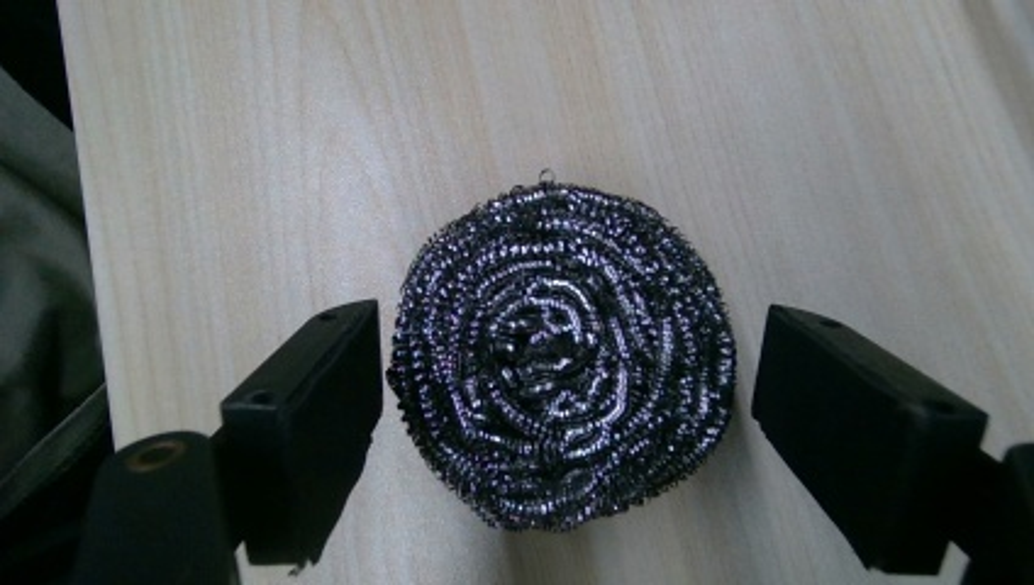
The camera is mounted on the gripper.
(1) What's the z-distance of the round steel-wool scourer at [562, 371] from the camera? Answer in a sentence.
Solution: Relative to the camera, the round steel-wool scourer at [562, 371] sits at a depth of 0.081 metres.
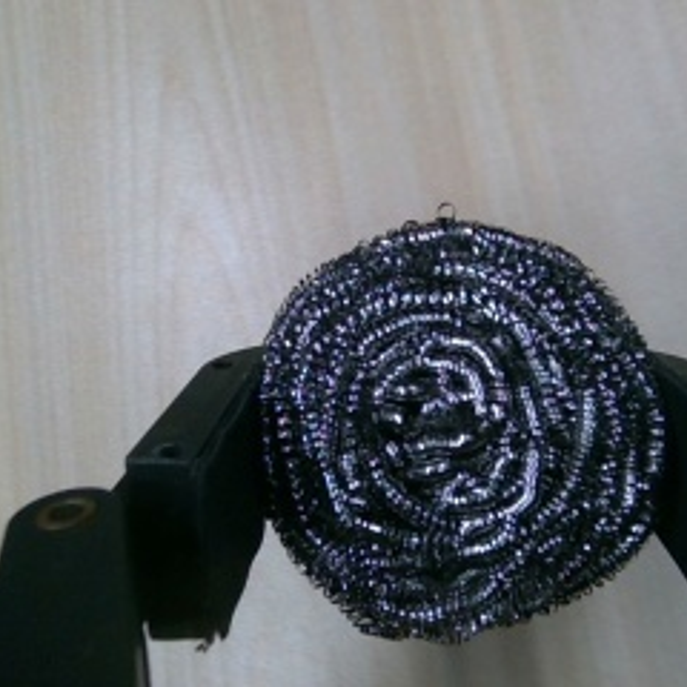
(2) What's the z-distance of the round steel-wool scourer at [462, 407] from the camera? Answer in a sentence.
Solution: Relative to the camera, the round steel-wool scourer at [462, 407] sits at a depth of 0.070 metres.
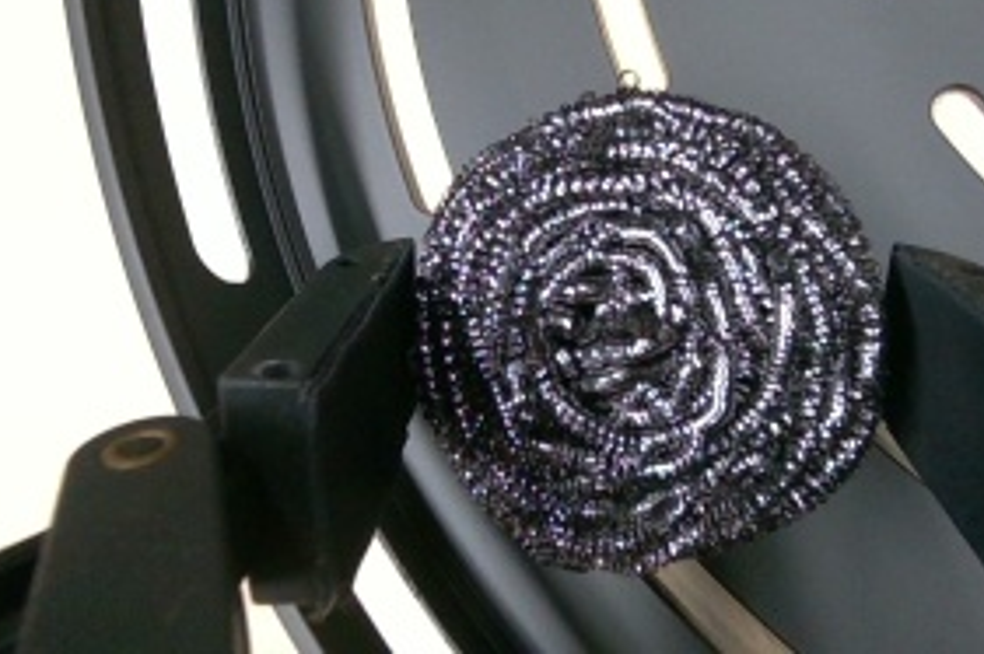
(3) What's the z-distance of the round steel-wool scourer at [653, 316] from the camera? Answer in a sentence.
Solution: Relative to the camera, the round steel-wool scourer at [653, 316] sits at a depth of 0.072 metres.
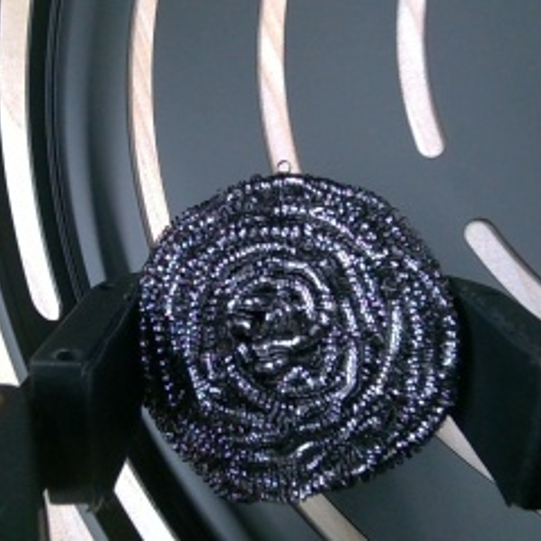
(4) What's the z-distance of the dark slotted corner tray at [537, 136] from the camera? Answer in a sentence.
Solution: Relative to the camera, the dark slotted corner tray at [537, 136] sits at a depth of 0.129 metres.
